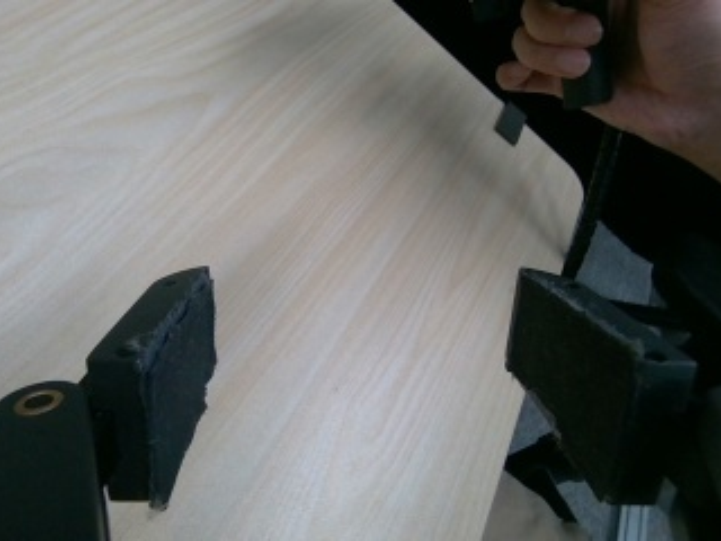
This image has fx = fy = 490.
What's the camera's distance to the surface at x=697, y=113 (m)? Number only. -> 0.255
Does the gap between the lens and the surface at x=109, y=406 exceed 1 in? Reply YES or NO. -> YES
